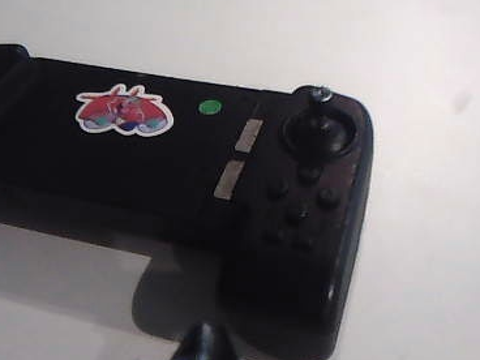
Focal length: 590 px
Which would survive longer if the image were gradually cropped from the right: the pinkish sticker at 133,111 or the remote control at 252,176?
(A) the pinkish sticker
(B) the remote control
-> (A)
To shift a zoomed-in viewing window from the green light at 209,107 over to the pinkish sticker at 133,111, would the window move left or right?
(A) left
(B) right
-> (A)
